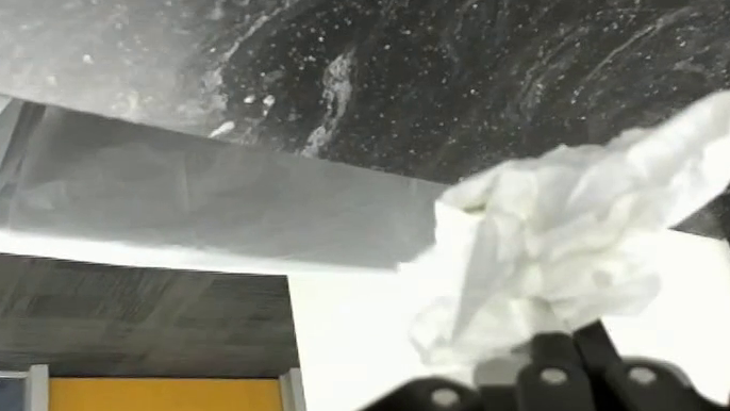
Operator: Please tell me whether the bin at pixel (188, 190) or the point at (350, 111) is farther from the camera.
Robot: The bin at pixel (188, 190)
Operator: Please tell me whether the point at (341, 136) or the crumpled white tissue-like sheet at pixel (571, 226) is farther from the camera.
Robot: The point at (341, 136)
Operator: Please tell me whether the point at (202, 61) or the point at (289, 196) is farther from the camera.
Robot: The point at (289, 196)
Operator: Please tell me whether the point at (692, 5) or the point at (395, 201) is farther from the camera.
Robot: The point at (395, 201)
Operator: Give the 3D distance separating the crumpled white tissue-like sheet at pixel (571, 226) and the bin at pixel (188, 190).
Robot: 492 millimetres
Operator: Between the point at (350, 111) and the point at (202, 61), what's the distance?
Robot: 69 millimetres
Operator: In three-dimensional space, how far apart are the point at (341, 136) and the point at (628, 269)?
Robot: 217 millimetres
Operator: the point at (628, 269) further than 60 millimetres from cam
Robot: Yes
